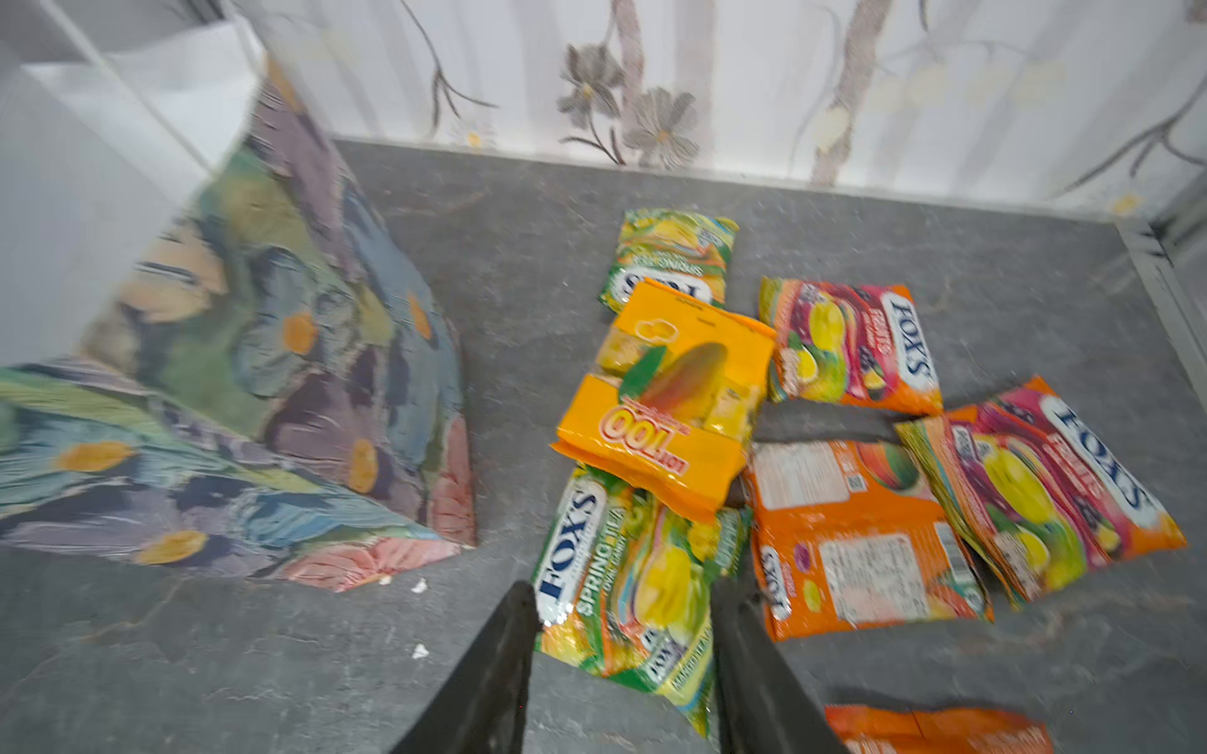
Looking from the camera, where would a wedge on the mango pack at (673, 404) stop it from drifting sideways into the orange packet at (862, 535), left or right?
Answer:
right
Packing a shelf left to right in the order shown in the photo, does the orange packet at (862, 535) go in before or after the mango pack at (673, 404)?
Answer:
after
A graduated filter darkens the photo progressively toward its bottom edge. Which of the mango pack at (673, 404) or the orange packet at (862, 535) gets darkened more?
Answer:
the orange packet
